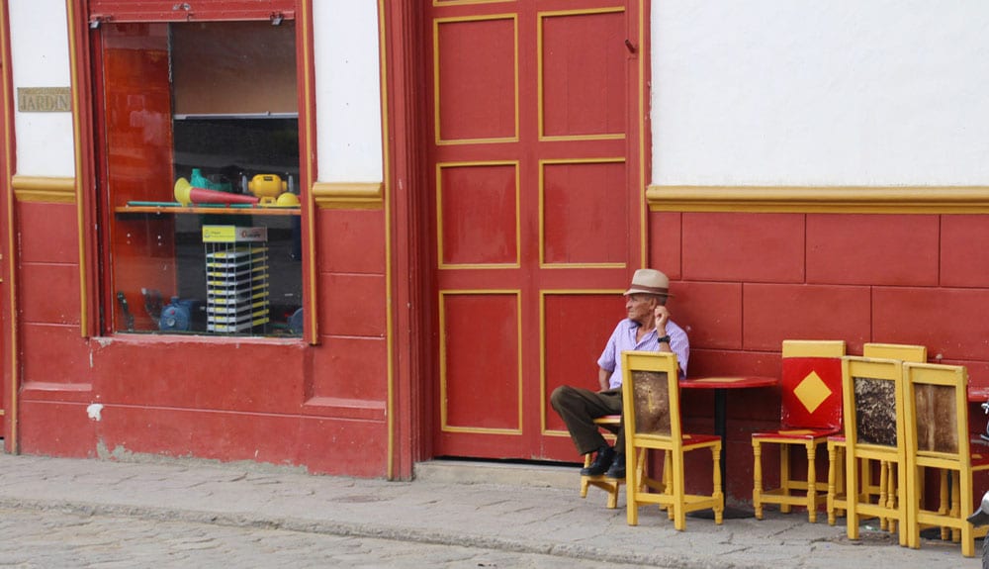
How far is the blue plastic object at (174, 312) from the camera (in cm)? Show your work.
Edge pixels: (159, 314), (194, 314)
Actual span ≈ 23.6 cm
Span in the image = 194 - 159 = 35 px
Focal length ≈ 1500 px
Distance = focal length × actual span / span in the image = 1500 × 23.6 / 35 = 1011.4 cm
